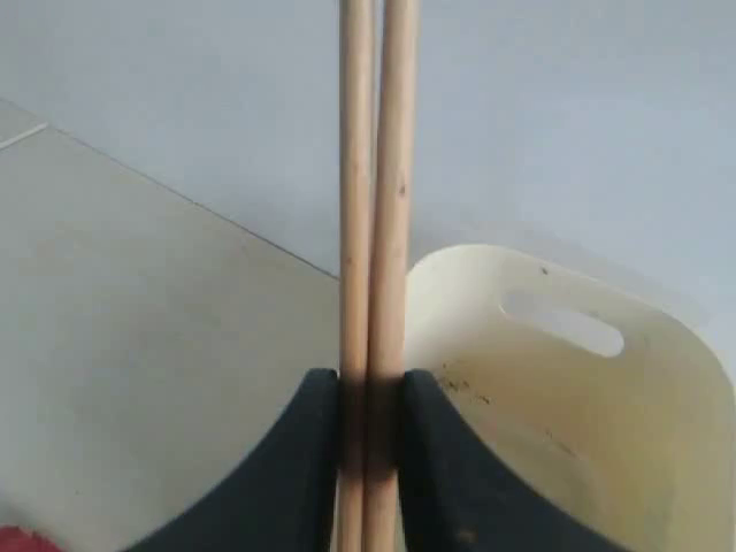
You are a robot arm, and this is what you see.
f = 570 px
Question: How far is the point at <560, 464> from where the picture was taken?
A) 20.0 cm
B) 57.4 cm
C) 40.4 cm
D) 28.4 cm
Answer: C

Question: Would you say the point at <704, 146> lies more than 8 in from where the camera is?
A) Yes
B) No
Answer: A

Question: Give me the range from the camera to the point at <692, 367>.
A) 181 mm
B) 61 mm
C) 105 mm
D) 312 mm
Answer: D

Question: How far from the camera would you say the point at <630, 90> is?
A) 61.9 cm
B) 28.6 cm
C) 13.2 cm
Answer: B

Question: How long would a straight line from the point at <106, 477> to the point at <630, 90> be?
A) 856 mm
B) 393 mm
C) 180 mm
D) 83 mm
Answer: B

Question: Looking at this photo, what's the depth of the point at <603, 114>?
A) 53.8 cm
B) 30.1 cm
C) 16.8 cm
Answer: B

